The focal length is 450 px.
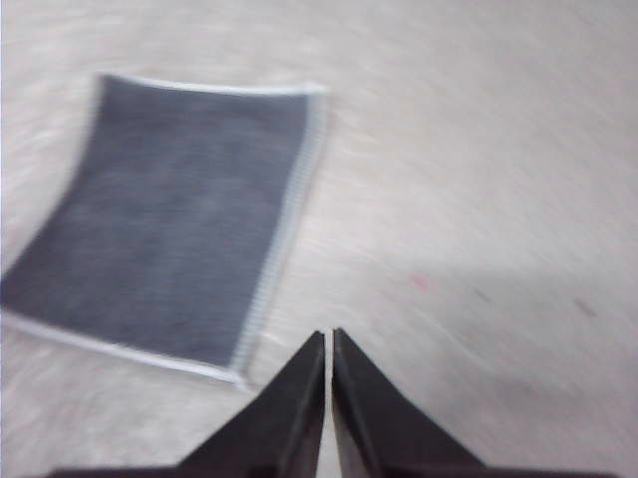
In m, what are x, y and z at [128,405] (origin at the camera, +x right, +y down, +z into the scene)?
(-0.127, 0.107, 0.288)

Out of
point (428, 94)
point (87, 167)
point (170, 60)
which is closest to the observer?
point (428, 94)

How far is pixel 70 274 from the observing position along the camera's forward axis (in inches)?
14.01

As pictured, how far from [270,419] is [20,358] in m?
0.33

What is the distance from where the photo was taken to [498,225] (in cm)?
28.6

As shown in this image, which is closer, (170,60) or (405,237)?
(405,237)

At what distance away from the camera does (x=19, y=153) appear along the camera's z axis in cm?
46.8

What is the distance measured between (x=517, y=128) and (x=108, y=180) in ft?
1.12

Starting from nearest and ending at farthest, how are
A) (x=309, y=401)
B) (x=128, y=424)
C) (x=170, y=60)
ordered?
(x=309, y=401) < (x=128, y=424) < (x=170, y=60)

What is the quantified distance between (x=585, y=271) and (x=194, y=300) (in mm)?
248

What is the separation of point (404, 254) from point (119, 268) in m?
0.22

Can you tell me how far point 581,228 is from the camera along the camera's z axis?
0.891ft

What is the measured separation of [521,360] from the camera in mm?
242

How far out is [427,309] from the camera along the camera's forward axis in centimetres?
27.0

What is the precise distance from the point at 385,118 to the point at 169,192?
0.19 meters

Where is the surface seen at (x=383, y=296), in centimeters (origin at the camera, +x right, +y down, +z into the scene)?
(3.5, 3.7, 28.2)

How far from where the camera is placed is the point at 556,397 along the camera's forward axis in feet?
0.75

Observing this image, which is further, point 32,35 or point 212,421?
point 32,35

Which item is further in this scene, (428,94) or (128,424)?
(428,94)

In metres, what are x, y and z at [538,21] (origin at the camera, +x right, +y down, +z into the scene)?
(0.172, -0.177, 0.369)

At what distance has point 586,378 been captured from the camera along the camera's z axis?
230 mm

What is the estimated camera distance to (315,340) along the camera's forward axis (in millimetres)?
116

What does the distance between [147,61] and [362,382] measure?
0.51 meters
